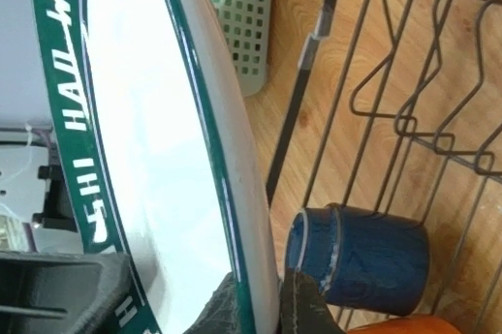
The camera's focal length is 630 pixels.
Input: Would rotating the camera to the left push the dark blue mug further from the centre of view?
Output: yes
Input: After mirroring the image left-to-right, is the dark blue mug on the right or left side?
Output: left
